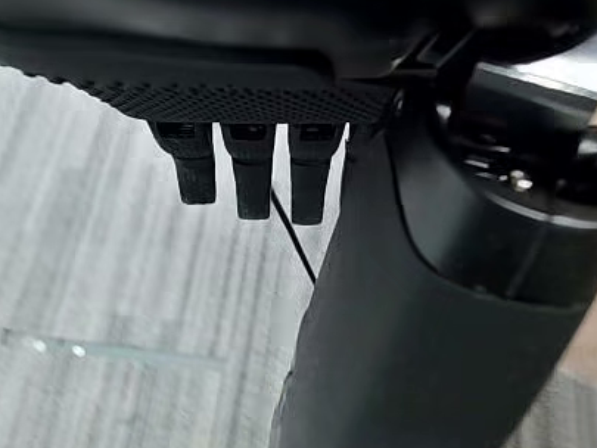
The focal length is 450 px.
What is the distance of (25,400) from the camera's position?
0.594m

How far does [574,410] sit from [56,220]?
749 mm

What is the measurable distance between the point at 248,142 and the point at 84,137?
67.5 centimetres

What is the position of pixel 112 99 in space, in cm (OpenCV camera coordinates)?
(-3.2, -2.2, 7.6)

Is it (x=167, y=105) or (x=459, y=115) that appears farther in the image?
(x=167, y=105)

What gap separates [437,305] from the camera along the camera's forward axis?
62mm

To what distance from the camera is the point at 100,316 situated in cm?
62.6

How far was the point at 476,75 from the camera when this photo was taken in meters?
0.054

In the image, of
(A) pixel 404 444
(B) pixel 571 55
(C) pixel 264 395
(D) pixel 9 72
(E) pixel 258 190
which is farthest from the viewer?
(D) pixel 9 72

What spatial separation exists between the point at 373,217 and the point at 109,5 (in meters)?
0.043

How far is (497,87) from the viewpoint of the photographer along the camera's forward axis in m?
0.055

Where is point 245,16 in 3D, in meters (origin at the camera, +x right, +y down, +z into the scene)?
(-0.006, -0.024, 0.050)

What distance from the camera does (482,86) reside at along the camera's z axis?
0.055 meters

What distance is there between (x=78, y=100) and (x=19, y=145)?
0.115m

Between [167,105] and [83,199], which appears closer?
[167,105]

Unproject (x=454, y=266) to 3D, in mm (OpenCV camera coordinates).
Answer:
(20, 5, 58)

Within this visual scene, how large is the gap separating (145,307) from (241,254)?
0.151 meters

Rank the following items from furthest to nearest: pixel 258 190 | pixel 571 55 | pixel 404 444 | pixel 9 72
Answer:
pixel 9 72 → pixel 258 190 → pixel 404 444 → pixel 571 55

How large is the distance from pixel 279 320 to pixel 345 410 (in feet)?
1.823

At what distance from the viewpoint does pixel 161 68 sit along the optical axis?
0.059 meters

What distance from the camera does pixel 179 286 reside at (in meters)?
0.638

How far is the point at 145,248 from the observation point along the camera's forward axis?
0.656m

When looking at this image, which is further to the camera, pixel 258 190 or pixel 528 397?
pixel 258 190
